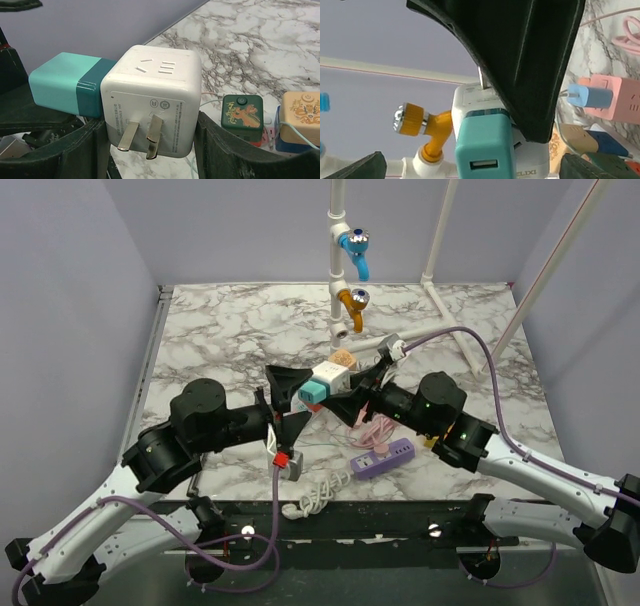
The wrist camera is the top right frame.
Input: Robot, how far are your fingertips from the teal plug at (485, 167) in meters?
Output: 0.011 m
